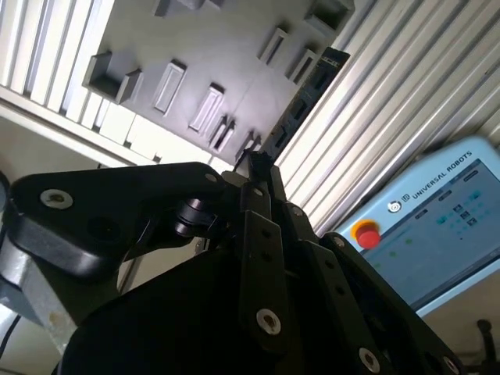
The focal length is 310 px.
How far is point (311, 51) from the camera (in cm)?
30.4
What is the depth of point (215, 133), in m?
0.361
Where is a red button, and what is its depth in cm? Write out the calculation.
Location: (367, 234)
Opposite edges: (364, 225), (371, 247)
Size in the image = sqrt((371 - 364)^2 + (247 - 225)^2) = 23 px
Actual size: about 3.0 cm
Depth = focal length * actual size / size in the image = 310 * 3.0 / 23 = 40.4 cm
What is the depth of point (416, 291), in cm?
46.0
